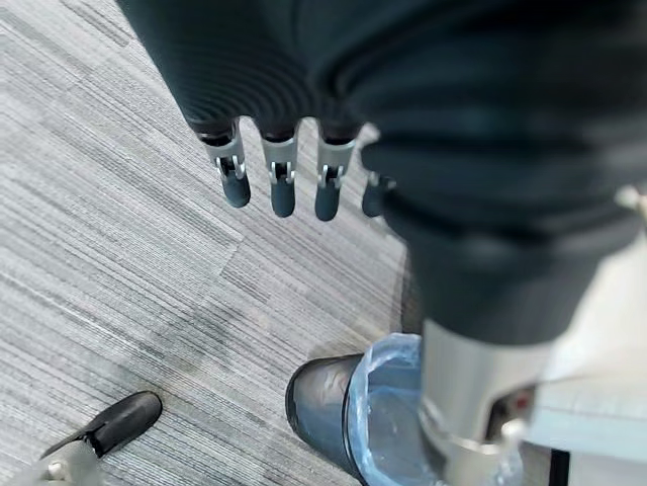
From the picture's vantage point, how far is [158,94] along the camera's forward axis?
63.6 centimetres

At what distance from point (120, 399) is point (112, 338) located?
0.321 ft

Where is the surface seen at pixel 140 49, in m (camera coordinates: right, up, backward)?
(-0.388, 0.432, -0.644)

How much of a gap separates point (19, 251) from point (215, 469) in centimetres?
47.7

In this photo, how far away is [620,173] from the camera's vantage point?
0.044 m

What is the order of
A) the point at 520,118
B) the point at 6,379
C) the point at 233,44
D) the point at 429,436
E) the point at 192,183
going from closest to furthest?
1. the point at 520,118
2. the point at 233,44
3. the point at 429,436
4. the point at 6,379
5. the point at 192,183

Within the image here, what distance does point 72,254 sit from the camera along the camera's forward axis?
52.4 cm

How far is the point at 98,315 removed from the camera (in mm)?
521

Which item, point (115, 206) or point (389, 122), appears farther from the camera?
point (115, 206)

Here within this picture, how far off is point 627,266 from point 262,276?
62.0cm

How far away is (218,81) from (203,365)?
574mm

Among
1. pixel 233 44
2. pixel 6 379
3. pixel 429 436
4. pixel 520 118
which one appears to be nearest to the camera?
pixel 520 118

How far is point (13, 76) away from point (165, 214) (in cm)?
34.5

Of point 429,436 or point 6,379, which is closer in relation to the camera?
point 429,436

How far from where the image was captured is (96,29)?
2.024 ft

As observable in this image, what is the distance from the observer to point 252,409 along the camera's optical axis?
0.586 metres

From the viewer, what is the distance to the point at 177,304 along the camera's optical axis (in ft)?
1.872

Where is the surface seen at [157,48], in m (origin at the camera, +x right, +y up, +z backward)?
(-0.039, 0.047, -0.070)

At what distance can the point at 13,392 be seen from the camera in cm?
45.7

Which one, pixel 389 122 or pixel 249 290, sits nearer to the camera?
pixel 389 122

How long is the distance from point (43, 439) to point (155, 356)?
6.97 inches

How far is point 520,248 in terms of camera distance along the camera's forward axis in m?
0.049

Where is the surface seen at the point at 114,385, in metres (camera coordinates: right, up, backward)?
(-0.347, -0.200, -0.510)
